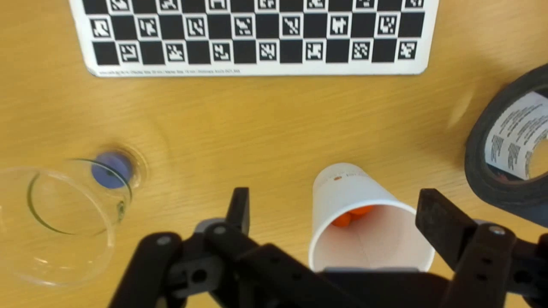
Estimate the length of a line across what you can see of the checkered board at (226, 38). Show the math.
Actual span ≈ 29.8 cm
Edge pixels: (79, 38), (431, 38)
Apparent span = 431 − 79 = 352 px
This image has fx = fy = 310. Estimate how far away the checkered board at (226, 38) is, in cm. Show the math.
Depth = focal length × actual span ÷ apparent span = 310 × 29.8 ÷ 352 = 26.2 cm
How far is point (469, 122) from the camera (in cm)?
29.9
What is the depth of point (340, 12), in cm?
25.8
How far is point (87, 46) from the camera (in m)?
0.269
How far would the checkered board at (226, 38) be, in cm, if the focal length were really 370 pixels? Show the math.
Depth = focal length × actual span ÷ apparent span = 370 × 29.8 ÷ 352 = 31.3 cm
